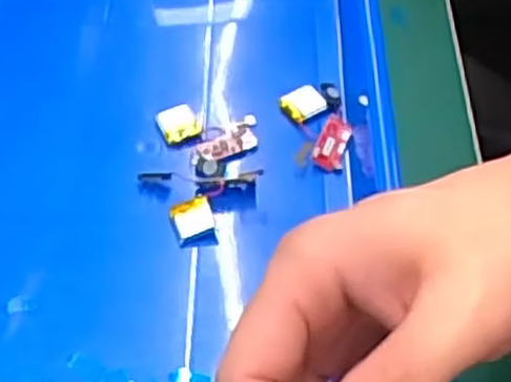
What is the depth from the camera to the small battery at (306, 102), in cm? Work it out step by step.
Edges: (283, 114), (322, 93)
True size across the line of sight: about 2.4 cm
Size in pixels = sqrt((322 - 283)^2 + (114 - 93)^2) = 44 px
Focal length: about 800 px
Depth = focal length * true size / size in pixels = 800 * 2.4 / 44 = 43.6 cm
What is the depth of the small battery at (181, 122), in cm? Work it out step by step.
Edges: (160, 133), (200, 117)
True size across the line of sight: about 2.2 cm
Size in pixels = sqrt((200 - 160)^2 + (133 - 117)^2) = 43 px
Depth = focal length * true size / size in pixels = 800 * 2.2 / 43 = 40.9 cm
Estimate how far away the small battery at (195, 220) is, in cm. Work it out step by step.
Edges: (185, 200), (200, 242)
True size across the line of sight: about 2.1 cm
Size in pixels = sqrt((200 - 185)^2 + (242 - 200)^2) = 45 px
Depth = focal length * true size / size in pixels = 800 * 2.1 / 45 = 37.3 cm
